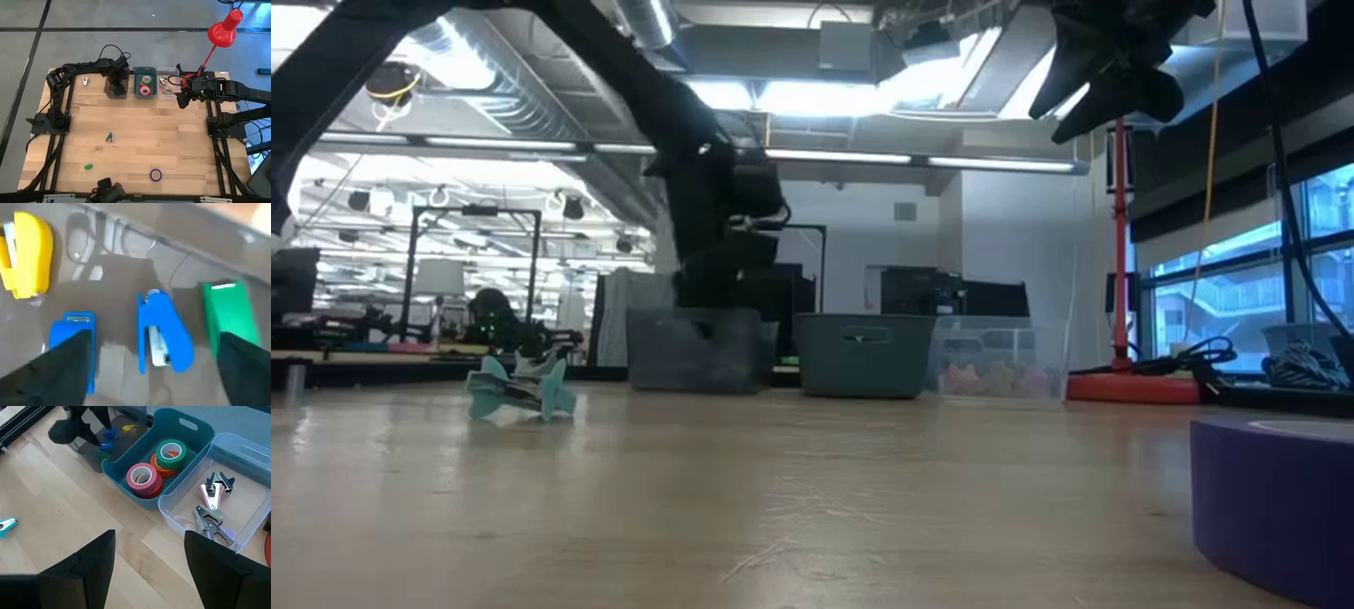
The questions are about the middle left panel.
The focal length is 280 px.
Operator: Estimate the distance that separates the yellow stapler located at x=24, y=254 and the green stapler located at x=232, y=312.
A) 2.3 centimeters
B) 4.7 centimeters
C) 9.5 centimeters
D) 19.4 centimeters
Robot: C) 9.5 centimeters
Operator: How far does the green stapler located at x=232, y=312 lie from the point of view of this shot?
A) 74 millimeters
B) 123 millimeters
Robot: B) 123 millimeters
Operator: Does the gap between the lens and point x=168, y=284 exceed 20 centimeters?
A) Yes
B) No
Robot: B) No
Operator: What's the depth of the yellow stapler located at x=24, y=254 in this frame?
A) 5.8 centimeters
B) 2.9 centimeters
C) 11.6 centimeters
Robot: C) 11.6 centimeters
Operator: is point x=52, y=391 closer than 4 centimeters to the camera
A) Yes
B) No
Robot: B) No
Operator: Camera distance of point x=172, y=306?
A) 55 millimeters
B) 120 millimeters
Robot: B) 120 millimeters
